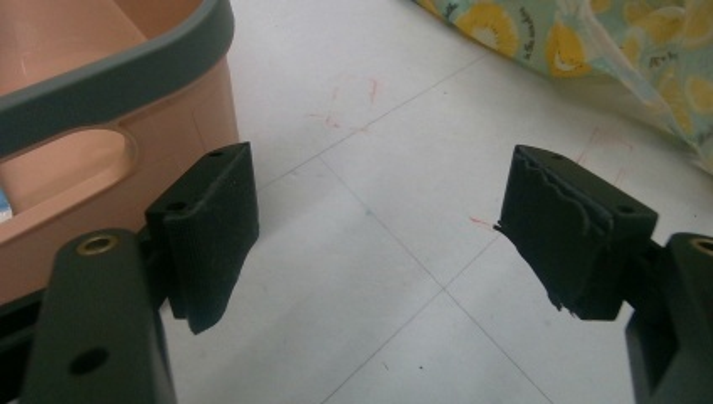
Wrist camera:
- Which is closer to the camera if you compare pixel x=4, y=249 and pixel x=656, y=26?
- pixel x=4, y=249
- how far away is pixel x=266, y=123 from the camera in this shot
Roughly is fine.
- roughly 203 mm
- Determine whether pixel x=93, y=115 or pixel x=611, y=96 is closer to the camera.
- pixel x=93, y=115
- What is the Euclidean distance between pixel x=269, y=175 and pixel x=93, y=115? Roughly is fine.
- roughly 95 mm
